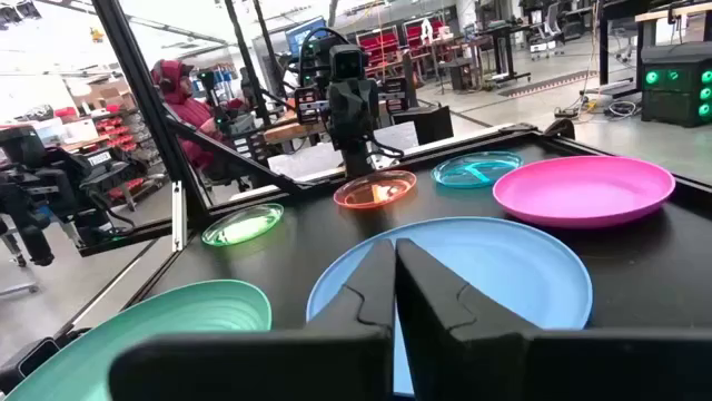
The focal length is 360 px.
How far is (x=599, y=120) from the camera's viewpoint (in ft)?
10.327

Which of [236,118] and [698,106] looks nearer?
[236,118]

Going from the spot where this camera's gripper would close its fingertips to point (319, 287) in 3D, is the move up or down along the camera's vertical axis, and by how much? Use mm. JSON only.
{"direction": "down", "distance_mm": 82}

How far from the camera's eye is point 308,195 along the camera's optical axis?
74.2 centimetres

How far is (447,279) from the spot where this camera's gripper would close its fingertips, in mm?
34

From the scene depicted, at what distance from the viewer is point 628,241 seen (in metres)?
0.355

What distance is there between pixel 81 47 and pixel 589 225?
509.9 cm

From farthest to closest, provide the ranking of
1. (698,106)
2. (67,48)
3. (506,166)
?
(67,48) > (698,106) > (506,166)

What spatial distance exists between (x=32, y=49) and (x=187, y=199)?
449.3cm

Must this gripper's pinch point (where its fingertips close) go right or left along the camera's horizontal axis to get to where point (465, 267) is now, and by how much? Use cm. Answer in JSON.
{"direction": "right", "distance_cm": 10.5}

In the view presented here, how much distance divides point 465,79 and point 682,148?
342.3 cm

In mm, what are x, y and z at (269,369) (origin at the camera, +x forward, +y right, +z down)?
(34, -8, 16)

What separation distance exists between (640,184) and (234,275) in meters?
0.537

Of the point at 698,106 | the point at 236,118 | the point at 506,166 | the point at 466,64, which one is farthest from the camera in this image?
the point at 466,64

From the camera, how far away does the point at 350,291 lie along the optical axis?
7.1 cm

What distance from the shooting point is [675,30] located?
113.03 inches

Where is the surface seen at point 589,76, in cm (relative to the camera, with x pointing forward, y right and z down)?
(414.2, 273.1, -141.3)

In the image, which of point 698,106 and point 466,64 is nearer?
point 698,106

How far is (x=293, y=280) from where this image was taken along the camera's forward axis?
1.503 feet

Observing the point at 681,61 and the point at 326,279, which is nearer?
the point at 326,279

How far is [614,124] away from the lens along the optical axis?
2.998m

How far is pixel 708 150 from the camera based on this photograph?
2.170m

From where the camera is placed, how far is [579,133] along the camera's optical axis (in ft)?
9.862

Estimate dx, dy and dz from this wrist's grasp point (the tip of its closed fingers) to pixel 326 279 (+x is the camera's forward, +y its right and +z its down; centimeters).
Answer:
(30.7, -4.4, 7.6)

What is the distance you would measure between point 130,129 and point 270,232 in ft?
14.452

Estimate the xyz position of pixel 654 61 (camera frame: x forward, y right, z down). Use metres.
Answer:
(2.738, 2.315, -1.046)

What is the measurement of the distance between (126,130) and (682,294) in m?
4.902
